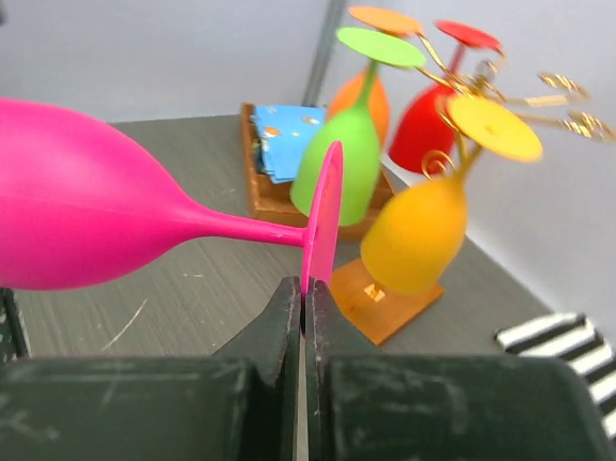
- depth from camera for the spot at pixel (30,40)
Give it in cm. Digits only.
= 67.0
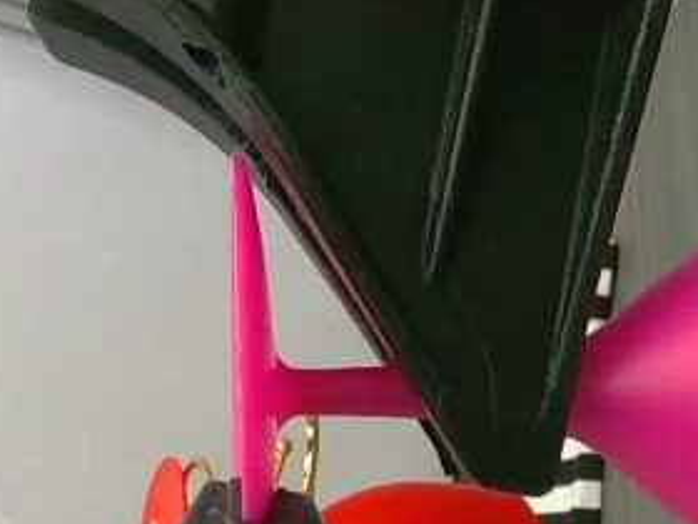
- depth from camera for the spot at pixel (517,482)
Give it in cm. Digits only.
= 14.5
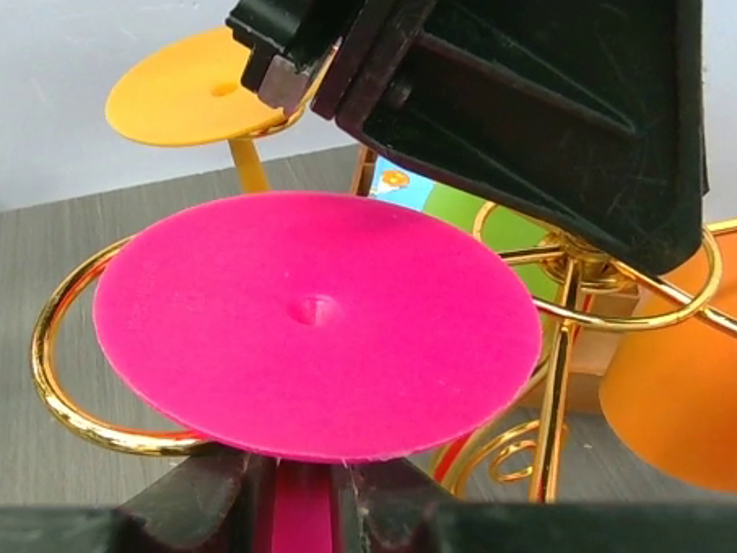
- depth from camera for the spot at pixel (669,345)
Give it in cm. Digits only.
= 24.9
